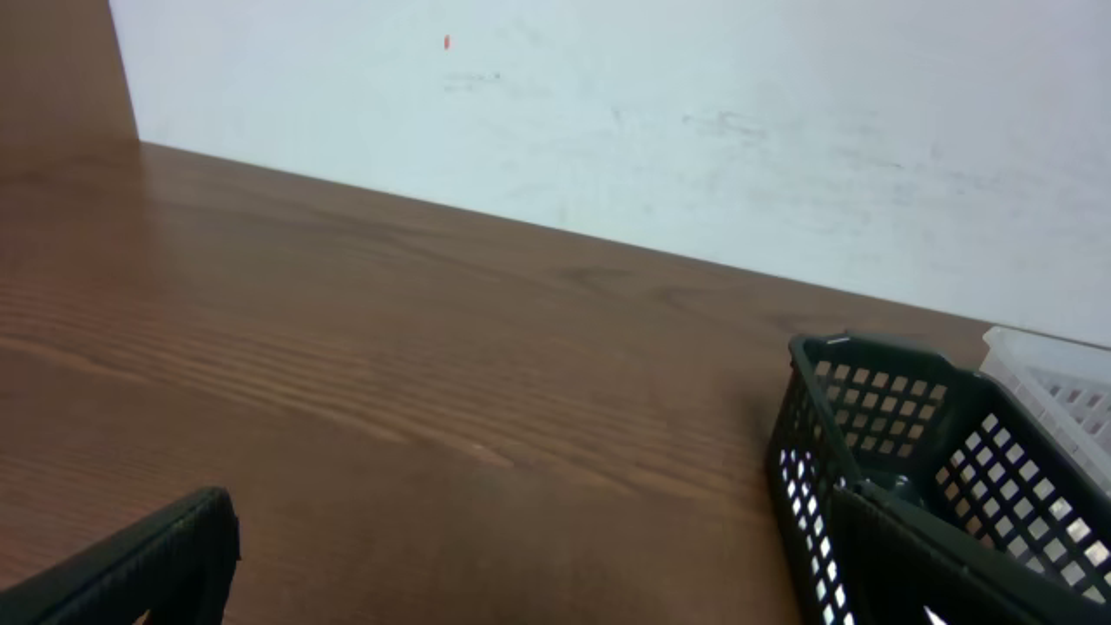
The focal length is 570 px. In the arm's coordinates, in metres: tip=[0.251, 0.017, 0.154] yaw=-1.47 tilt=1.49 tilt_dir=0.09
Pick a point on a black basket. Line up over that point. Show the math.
Black basket: at (950, 492)
Spot straight below the gripper: below the picture
Error right in the picture ≈ 0.264 m
Error up in the picture ≈ 0.168 m
Picture right, in the arm's axes = (cos(yaw), sin(yaw)) = (cos(-1.47), sin(-1.47)) = (0.101, -0.995)
Picture up, in the arm's axes = (-sin(yaw), cos(yaw)) = (0.995, 0.101)
Move = error right * picture right + error up * picture up = 0.264 * (0.101, -0.995) + 0.168 * (0.995, 0.101) = (0.194, -0.246) m
New position = tip + move = (0.251, 0.017) + (0.194, -0.246) = (0.445, -0.229) m
Length of the move = sqrt(0.194^2 + (-0.246)^2) = 0.313 m
Lined up already (within 0.02 m)? 0.313 >= 0.02, so no
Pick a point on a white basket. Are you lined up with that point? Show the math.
White basket: at (1054, 372)
Spot straight below the gripper: below the picture
Error right in the picture ≈ 0.358 m
Error up in the picture ≈ 0.242 m
Picture right, in the arm's axes = (cos(yaw), sin(yaw)) = (cos(-1.47), sin(-1.47)) = (0.101, -0.995)
Picture up, in the arm's axes = (-sin(yaw), cos(yaw)) = (0.995, 0.101)
Move = error right * picture right + error up * picture up = 0.358 * (0.101, -0.995) + 0.242 * (0.995, 0.101) = (0.277, -0.332) m
New position = tip + move = (0.251, 0.017) + (0.277, -0.332) = (0.528, -0.315) m
Length of the move = sqrt(0.277^2 + (-0.332)^2) = 0.432 m
Lined up (within 0.02 m)? 0.432 >= 0.02, so no
